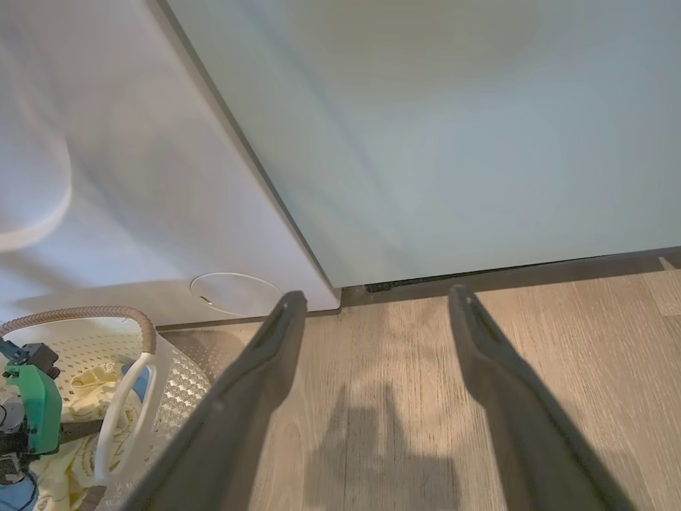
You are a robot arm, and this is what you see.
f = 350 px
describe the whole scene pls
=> Two dark gripper fingers reach in from the bottom over a light wood-look floor with shadows on it. A white appliance stands at the left beside a smooth pale blue-green panel. In the lower left, a white perforated basket holds yellow-and-white and blue cloth, with a green and black mechanical part in front of it.
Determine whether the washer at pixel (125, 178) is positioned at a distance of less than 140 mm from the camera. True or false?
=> False.
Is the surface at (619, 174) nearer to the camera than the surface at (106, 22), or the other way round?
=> The surface at (106, 22).
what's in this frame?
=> A wrist-camera view of two dark gripper fingers over a wood-look floor, with a white appliance, a pale panel and a laundry basket around them.
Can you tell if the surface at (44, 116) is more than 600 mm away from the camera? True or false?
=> False.
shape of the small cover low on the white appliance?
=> round, looks oval from this angle
